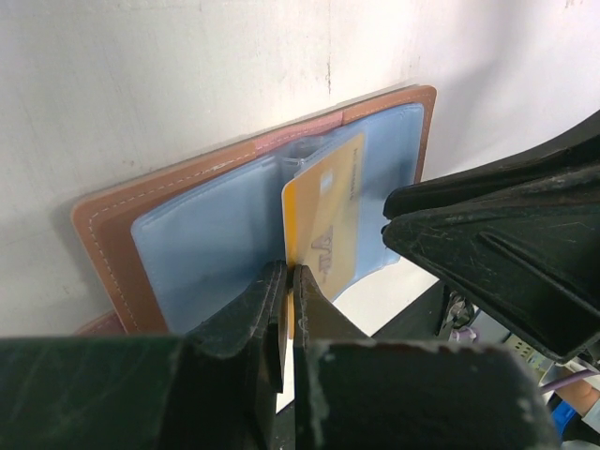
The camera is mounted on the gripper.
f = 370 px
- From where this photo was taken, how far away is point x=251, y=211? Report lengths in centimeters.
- Point x=251, y=211 appears at a camera distance of 13cm.
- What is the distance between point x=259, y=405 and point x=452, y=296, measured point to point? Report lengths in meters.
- The estimated distance from point x=452, y=296 to point x=259, y=405 is 0.32m.
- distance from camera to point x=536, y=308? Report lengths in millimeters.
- Point x=536, y=308 is at a depth of 141mm.
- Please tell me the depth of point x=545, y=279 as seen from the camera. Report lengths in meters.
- Measured from the camera, point x=545, y=279 is 0.14m away.
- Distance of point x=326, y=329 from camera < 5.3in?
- Yes.
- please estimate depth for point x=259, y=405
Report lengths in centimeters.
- Point x=259, y=405 lies at roughly 6cm from the camera.
